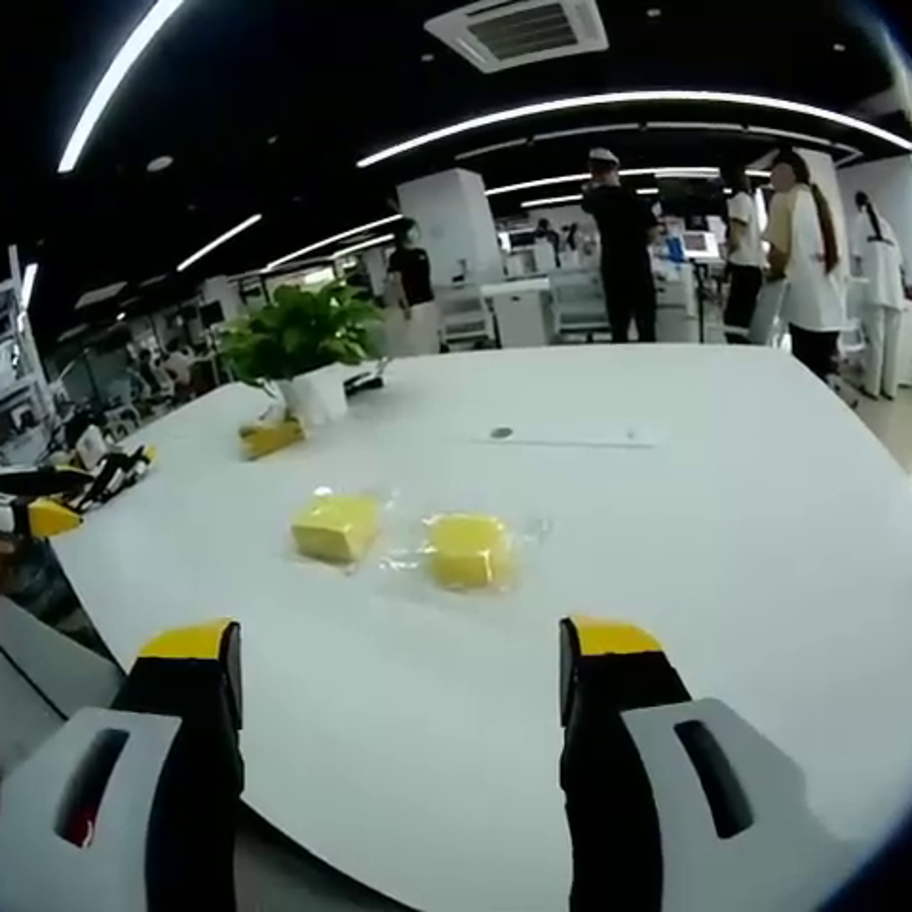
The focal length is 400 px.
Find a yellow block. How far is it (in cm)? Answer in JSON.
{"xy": [335, 531], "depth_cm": 42.8}
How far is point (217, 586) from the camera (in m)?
0.440
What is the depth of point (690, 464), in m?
0.418
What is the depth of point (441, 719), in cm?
23.8
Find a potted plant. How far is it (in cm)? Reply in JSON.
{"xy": [289, 346], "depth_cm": 73.4}
